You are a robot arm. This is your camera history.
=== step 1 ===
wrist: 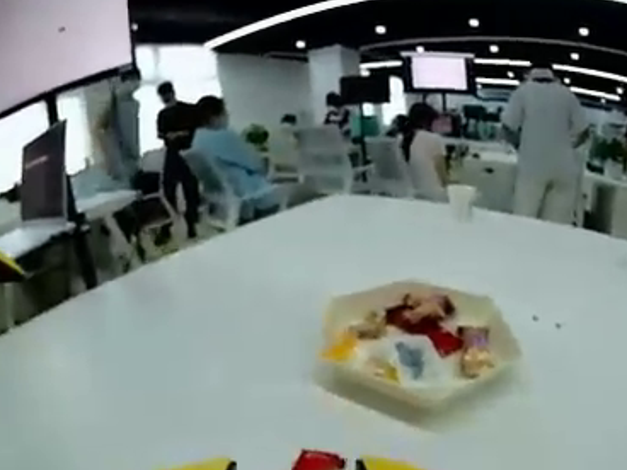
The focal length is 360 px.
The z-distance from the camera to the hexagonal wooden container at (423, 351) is 32.7 centimetres.
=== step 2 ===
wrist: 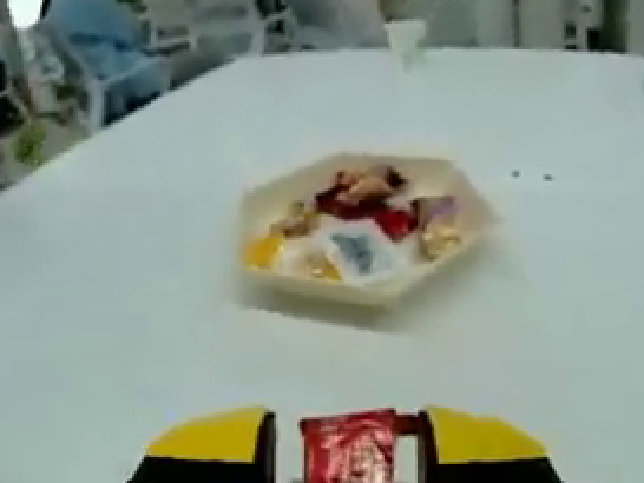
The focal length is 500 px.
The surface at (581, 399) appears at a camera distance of 24.6 centimetres.
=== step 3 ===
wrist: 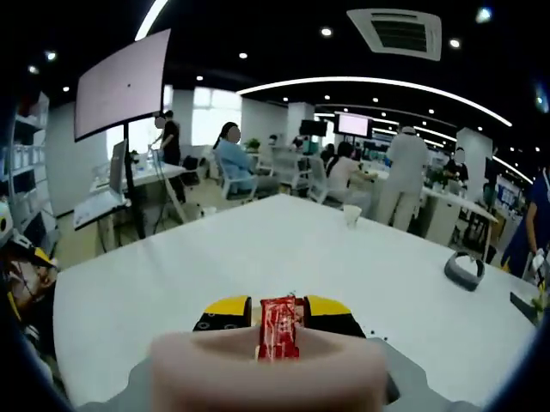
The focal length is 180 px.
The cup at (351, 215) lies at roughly 68.5 centimetres from the camera.
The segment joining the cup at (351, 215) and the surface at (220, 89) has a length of 539.6 centimetres.
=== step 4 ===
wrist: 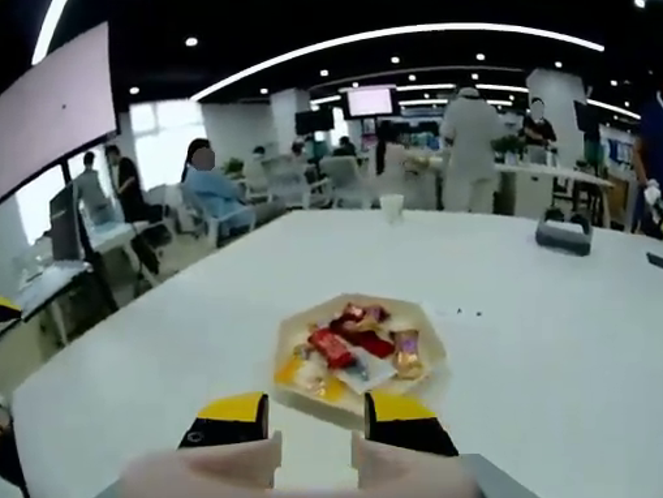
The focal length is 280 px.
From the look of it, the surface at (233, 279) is 59.7 centimetres from the camera.
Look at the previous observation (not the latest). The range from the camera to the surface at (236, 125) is 179.4 centimetres.
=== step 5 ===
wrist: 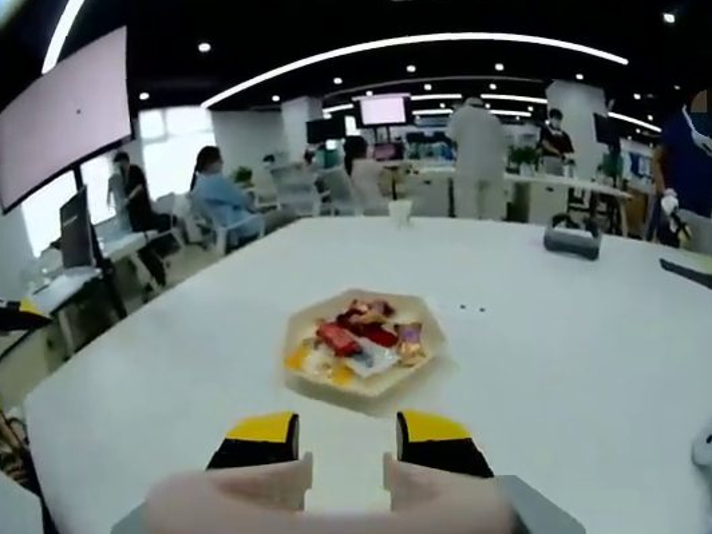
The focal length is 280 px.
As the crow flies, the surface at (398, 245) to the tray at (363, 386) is 50.0 centimetres.
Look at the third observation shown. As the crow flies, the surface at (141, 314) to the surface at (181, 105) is 497.3 centimetres.
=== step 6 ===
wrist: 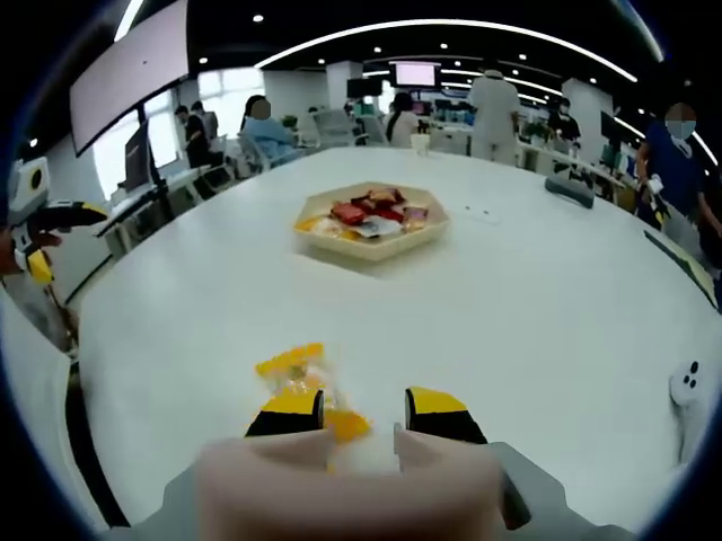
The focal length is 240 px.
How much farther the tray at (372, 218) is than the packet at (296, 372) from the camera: 15.1 centimetres.
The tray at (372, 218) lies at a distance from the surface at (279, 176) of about 49.2 centimetres.
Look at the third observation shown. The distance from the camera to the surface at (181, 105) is 358.6 centimetres.
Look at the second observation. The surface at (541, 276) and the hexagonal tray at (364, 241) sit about 13.7 centimetres from each other.
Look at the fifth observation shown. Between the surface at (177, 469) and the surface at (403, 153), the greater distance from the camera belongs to the surface at (403, 153).
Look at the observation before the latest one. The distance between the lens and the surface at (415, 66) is 433.6 centimetres.
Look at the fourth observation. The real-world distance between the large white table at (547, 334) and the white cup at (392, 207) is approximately 59.3 centimetres.
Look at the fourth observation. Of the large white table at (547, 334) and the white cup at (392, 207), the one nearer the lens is the large white table.
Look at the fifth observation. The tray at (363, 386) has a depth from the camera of 27.7 centimetres.
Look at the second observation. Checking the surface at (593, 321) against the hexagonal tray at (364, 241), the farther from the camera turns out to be the hexagonal tray at (364, 241).
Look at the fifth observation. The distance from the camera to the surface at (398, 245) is 73.3 centimetres.
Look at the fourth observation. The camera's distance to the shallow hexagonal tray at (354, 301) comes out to 41.3 centimetres.
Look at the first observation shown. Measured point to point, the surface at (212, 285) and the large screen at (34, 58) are 66.6 centimetres apart.
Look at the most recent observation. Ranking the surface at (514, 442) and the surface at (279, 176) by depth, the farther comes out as the surface at (279, 176).
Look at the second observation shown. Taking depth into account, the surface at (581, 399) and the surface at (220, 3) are 259.4 centimetres apart.
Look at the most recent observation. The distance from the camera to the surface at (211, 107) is 302.7 centimetres.
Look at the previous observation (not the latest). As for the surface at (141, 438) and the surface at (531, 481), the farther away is the surface at (141, 438).
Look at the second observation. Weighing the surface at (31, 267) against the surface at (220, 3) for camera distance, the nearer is the surface at (31, 267).
